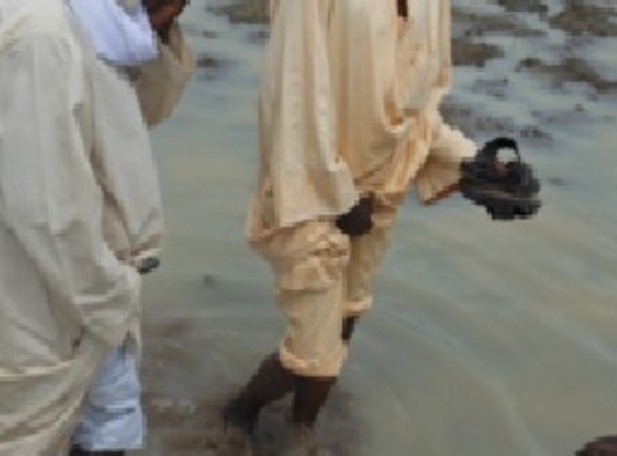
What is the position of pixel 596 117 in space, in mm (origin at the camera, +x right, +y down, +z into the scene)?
(1444, -558, 6749)

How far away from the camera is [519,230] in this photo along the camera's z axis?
5.33 meters

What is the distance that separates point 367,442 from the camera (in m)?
3.89

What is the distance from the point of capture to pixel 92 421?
9.49 ft

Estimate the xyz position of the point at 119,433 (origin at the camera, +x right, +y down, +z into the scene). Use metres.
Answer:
(-0.41, 0.45, 2.91)

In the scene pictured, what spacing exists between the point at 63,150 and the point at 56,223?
140 mm

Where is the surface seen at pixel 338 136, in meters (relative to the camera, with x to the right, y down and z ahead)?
(0.07, -0.23, 3.30)

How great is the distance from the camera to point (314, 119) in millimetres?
3133

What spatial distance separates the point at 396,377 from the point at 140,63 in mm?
1909

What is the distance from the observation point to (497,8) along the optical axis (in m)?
8.79

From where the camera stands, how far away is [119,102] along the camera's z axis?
8.49 feet

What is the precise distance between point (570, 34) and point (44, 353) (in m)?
6.14

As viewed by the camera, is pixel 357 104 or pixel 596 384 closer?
pixel 357 104

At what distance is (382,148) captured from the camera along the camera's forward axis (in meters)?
3.31

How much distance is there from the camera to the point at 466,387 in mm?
4231

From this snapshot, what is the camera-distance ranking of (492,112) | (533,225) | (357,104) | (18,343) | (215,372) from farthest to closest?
(492,112) > (533,225) > (215,372) > (357,104) > (18,343)

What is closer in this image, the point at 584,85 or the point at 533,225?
the point at 533,225

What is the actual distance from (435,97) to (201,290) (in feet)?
4.90

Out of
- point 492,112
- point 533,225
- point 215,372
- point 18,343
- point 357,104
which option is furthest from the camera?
point 492,112

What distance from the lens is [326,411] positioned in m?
4.02

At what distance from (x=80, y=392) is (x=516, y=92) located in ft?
15.4

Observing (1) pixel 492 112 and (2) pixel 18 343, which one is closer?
(2) pixel 18 343

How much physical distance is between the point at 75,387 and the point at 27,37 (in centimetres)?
75
